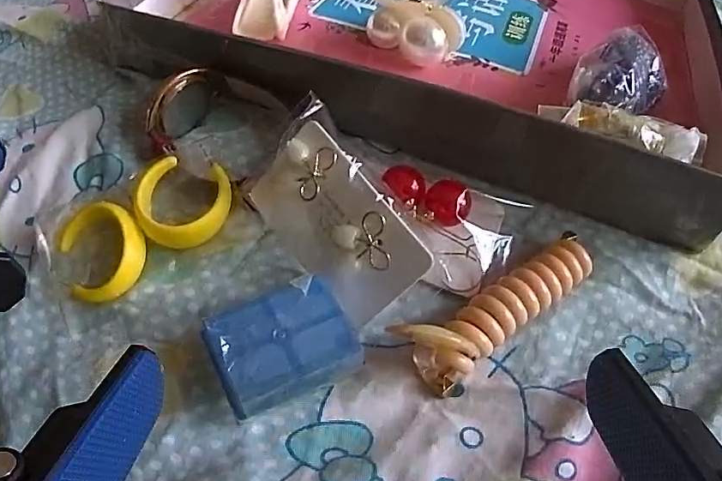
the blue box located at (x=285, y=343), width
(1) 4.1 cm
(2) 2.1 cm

(1)

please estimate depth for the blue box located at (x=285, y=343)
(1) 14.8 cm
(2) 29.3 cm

(1)

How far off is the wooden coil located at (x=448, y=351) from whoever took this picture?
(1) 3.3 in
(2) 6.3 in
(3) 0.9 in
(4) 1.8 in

(2)

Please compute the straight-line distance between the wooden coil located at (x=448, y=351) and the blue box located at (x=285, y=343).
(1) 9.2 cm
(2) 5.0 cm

(2)

